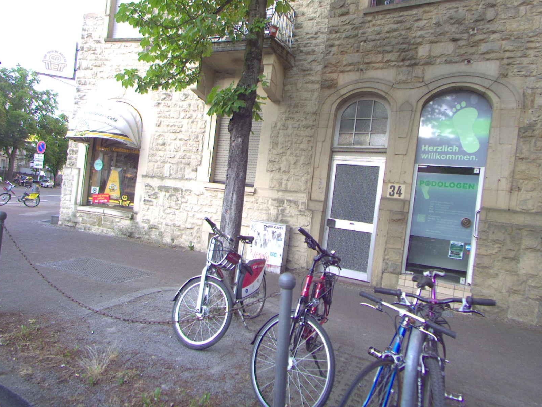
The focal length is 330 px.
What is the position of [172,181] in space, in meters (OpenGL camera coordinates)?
(-2.47, 0.53, -8.30)

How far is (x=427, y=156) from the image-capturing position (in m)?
6.39

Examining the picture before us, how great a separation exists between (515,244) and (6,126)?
52.8 m

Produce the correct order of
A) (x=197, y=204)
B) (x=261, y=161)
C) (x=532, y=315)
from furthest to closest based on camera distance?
(x=197, y=204) > (x=261, y=161) > (x=532, y=315)

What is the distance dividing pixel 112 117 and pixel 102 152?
350cm

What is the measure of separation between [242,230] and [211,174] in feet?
13.8

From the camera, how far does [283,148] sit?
734 centimetres

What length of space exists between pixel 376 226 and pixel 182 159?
4830 mm

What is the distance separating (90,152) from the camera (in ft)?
30.2

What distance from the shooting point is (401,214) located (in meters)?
6.23

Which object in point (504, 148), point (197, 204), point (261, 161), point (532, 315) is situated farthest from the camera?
point (197, 204)

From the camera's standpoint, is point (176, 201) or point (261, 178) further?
point (176, 201)

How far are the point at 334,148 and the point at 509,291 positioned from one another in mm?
3814

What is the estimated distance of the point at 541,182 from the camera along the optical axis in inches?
216

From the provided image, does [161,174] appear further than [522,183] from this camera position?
Yes

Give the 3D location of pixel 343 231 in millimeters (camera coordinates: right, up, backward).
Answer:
(1492, -553, -6986)

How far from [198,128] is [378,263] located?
5080mm

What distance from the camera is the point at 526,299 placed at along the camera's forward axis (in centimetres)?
543

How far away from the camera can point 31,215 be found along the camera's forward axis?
11.6 meters

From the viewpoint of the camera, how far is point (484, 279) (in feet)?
18.6

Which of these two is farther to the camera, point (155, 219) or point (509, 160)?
point (155, 219)

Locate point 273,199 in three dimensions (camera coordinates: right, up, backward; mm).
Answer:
(38, 91, -7357)

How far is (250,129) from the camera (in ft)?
13.5
